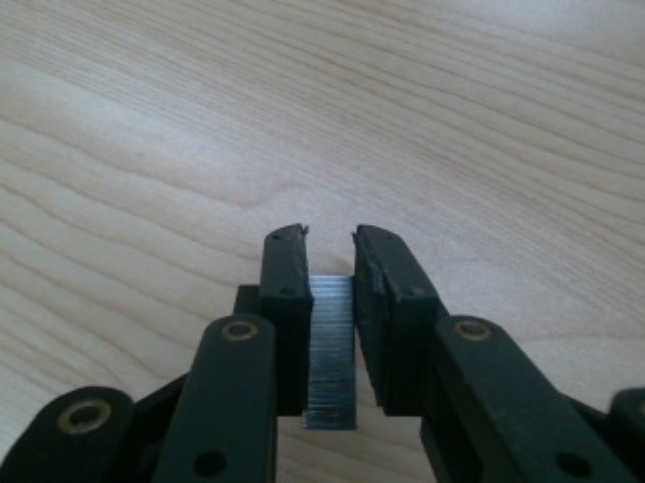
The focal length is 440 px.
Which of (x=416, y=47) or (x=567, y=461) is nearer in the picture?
(x=567, y=461)

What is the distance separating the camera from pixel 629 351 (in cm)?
12.3

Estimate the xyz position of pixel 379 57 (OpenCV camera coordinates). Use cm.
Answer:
(1.8, -5.8, 13.9)

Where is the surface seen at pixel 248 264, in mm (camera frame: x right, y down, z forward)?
(-21, 7, 125)

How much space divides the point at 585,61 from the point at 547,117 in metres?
0.023

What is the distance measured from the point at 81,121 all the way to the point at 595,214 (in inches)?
6.16

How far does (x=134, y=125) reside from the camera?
13.2cm

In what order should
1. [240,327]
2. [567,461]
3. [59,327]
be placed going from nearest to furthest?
[567,461] < [240,327] < [59,327]

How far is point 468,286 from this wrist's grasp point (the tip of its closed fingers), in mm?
41

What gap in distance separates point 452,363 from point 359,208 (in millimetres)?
70

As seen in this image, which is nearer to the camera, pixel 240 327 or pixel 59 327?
pixel 240 327

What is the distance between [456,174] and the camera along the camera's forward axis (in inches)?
5.19

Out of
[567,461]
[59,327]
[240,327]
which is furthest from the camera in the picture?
[59,327]

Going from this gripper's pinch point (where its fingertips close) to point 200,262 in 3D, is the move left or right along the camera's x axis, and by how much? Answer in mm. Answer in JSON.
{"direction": "left", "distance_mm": 37}

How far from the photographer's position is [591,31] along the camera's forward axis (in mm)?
142

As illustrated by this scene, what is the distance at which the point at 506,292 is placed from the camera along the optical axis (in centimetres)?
12.5

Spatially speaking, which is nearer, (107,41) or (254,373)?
(254,373)

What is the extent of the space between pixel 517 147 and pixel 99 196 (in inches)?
4.95

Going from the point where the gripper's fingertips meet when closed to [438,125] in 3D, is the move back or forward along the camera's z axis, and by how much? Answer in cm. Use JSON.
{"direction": "forward", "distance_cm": 2.2}

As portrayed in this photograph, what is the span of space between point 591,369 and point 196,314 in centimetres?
10.9

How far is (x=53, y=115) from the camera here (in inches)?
5.20

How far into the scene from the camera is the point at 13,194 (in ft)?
0.416

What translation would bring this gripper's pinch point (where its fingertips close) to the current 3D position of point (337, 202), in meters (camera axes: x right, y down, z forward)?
(0.002, -0.018, 0.016)

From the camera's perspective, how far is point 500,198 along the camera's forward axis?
13.1cm

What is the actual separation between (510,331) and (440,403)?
6.1 centimetres

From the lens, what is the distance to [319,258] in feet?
0.412

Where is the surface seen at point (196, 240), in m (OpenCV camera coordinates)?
(-0.037, 0.000, 0.126)
